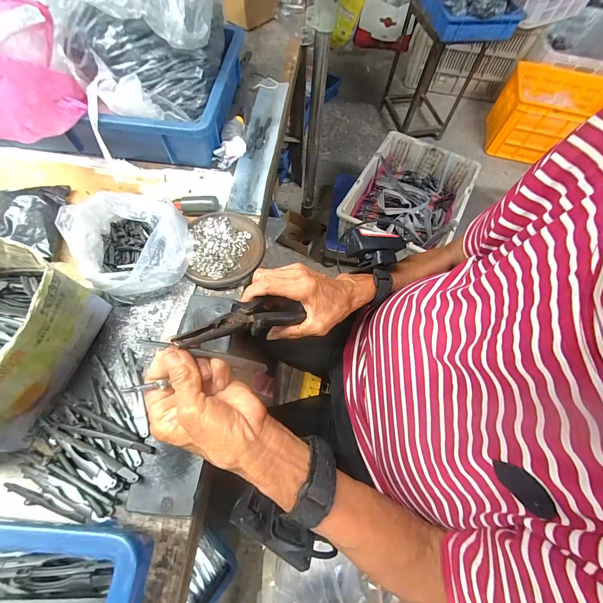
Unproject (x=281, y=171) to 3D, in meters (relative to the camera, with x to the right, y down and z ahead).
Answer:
(-0.089, -0.570, 1.271)

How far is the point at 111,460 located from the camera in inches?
10.43

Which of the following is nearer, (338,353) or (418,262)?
(418,262)

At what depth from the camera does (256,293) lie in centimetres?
29.0

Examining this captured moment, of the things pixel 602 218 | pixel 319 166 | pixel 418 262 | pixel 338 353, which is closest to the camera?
pixel 602 218

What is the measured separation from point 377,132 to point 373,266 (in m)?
1.51

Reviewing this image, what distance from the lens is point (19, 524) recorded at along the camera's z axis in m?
0.20

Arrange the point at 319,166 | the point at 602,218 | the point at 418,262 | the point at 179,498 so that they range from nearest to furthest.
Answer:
the point at 602,218
the point at 179,498
the point at 418,262
the point at 319,166

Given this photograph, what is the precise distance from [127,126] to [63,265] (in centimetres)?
20.3

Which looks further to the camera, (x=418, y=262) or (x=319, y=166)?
(x=319, y=166)

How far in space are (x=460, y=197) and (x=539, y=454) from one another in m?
1.00

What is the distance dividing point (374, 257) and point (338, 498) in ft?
0.78

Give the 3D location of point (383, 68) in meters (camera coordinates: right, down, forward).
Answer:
(0.508, -1.451, 1.802)

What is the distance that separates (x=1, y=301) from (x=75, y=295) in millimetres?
83

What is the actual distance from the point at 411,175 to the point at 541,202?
104.0 cm

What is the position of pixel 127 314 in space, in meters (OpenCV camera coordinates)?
(-0.209, 0.016, 0.346)

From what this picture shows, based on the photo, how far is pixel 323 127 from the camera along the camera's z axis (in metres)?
1.49

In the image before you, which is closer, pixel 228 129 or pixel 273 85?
pixel 228 129

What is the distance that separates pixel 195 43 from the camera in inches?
15.30

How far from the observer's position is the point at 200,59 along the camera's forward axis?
41.9 cm

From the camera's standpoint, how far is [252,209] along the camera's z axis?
42.2 centimetres

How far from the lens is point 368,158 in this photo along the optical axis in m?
1.41

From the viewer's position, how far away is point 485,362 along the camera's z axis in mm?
219
